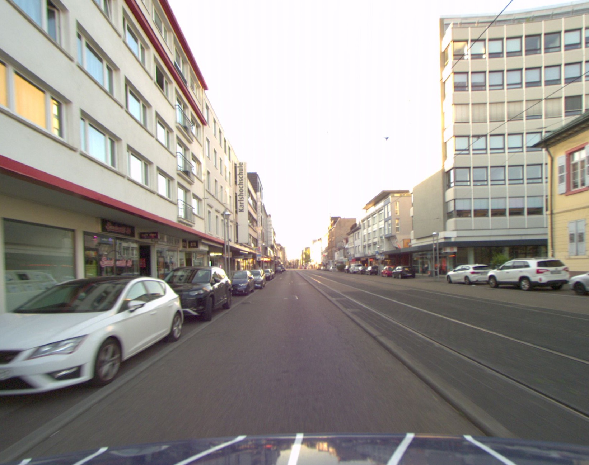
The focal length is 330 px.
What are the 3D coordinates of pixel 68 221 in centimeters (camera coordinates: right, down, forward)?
(-684, -29, 1013)

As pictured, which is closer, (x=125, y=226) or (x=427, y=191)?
(x=125, y=226)

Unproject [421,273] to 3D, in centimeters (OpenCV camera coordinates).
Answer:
(1651, 542, 4162)

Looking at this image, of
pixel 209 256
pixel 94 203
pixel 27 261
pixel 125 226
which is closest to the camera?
pixel 94 203

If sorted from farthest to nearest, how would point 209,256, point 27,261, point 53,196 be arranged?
point 209,256
point 27,261
point 53,196

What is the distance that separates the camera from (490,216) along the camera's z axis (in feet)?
109

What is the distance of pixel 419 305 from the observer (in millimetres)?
11463

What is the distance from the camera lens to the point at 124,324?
16.1ft

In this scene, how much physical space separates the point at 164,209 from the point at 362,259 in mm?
63205

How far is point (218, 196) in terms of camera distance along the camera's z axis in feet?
102

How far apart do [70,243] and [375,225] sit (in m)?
59.7

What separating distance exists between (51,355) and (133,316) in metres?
1.33

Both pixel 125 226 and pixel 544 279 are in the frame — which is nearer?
pixel 125 226

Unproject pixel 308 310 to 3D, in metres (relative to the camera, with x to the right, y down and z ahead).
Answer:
(0.53, 2.92, 11.89)

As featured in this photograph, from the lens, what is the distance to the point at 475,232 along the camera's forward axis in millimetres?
33076

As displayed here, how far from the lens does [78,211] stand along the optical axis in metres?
9.66

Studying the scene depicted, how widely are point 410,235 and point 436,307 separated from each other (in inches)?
1757

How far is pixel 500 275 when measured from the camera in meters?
18.8

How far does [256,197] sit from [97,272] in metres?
53.9

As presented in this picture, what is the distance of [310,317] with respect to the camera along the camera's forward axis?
1028cm

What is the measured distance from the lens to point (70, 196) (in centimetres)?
775

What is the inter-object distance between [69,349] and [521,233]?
38666 mm

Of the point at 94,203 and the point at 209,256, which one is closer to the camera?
the point at 94,203
